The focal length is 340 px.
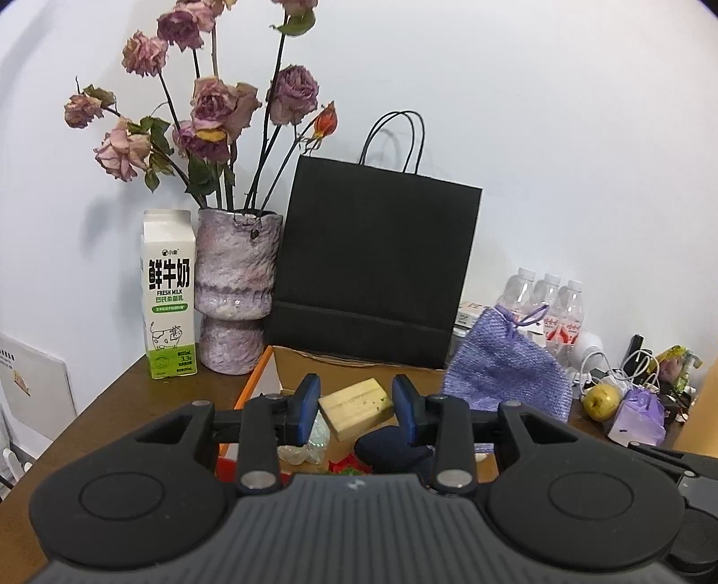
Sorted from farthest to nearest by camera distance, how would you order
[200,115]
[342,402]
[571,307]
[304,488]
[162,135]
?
[571,307] → [162,135] → [200,115] → [342,402] → [304,488]

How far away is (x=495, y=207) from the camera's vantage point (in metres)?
0.533

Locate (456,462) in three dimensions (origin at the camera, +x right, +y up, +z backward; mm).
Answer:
(22, -36, -66)

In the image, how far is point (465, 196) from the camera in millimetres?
409

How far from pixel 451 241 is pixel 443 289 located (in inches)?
2.58

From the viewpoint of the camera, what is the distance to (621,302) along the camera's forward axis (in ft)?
1.931

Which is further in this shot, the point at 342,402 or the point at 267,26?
the point at 267,26

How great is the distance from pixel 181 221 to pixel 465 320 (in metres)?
0.428

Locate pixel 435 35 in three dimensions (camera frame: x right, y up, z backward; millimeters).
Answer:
(138, 466, -444)

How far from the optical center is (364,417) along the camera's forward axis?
13.2 cm

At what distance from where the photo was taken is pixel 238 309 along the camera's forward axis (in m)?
0.432

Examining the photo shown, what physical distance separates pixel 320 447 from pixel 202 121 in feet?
1.169

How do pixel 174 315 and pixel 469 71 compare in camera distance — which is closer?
pixel 174 315

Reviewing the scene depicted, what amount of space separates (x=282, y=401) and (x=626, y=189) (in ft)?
2.568

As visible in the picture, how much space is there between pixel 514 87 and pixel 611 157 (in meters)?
0.261

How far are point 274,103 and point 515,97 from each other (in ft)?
1.431

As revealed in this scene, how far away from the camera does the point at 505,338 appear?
0.558 ft

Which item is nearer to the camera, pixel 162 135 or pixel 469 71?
pixel 162 135

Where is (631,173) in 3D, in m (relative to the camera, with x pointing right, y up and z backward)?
(0.601, 0.275, -0.511)

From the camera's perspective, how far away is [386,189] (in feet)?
1.374

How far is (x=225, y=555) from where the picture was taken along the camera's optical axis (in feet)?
0.122

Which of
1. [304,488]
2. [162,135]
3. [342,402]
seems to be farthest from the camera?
[162,135]

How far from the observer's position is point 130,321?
0.559 m
